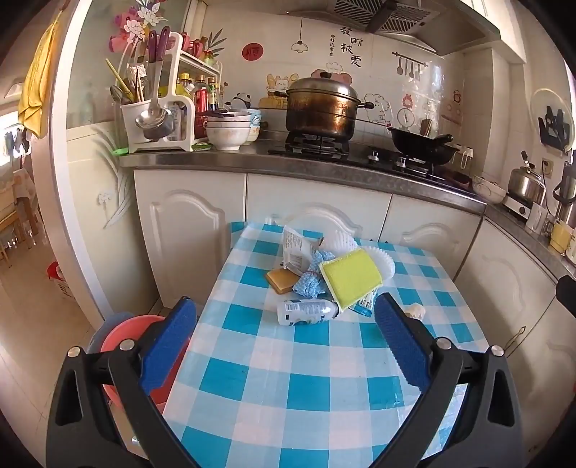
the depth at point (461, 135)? It's 33.0 in away.
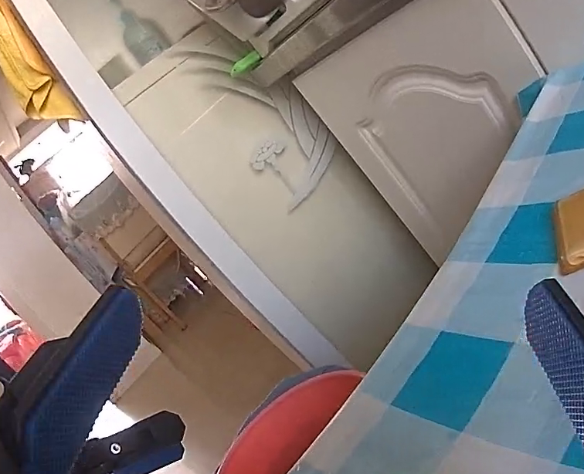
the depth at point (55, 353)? It's 3.3 in away.
